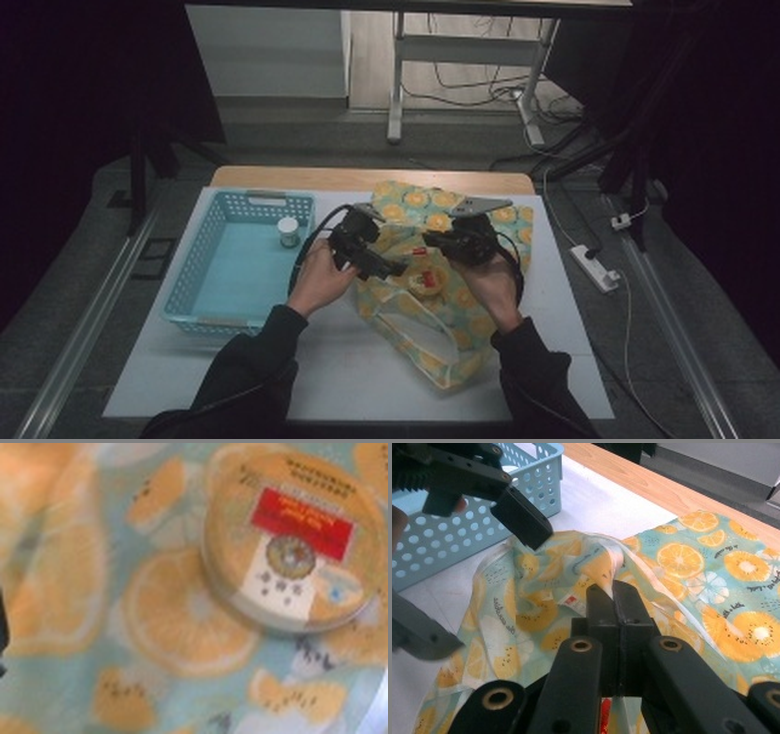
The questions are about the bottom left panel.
Prompt: Work out how much farther pixel x=384, y=488 lies from the camera than pixel x=3, y=533 does. I need it in cm. Answer in JSON.
Response: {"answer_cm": 5.1}

Prompt: Has pixel x=210, y=593 got more than 40 centimeters of space between it and the camera? Answer in JSON.
Response: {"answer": false}

Prompt: Let me know the depth of pixel x=107, y=603. I need it in cm. Answer in JSON.
Response: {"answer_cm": 19.7}

Prompt: Could you estimate how far the round flat tin near x=294, y=543 is from the camera (cm)? Answer in JSON.
Response: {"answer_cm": 19.4}

Prompt: Give the depth of pixel x=292, y=677 relative to the camera. I need it in cm. Answer in JSON.
Response: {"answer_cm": 19.6}

Prompt: Report the depth value at pixel x=113, y=708. I need it in cm. Answer in JSON.
Response: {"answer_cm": 18.3}

